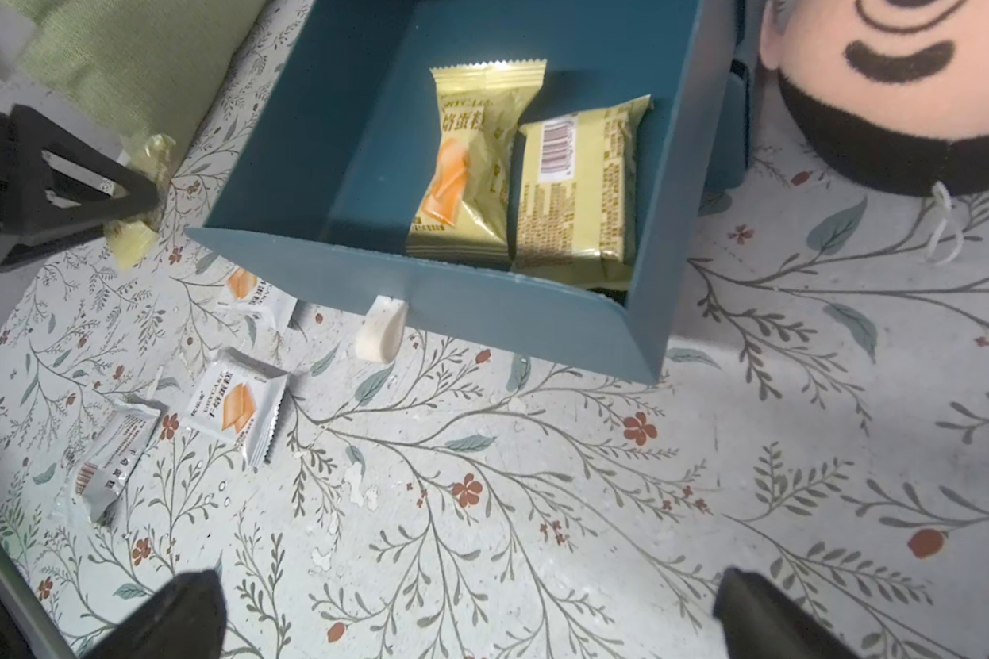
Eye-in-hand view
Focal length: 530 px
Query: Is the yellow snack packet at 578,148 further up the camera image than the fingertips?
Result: yes
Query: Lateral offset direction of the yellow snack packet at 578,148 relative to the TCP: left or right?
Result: right
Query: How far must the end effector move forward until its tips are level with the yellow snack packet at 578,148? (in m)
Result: 0.153
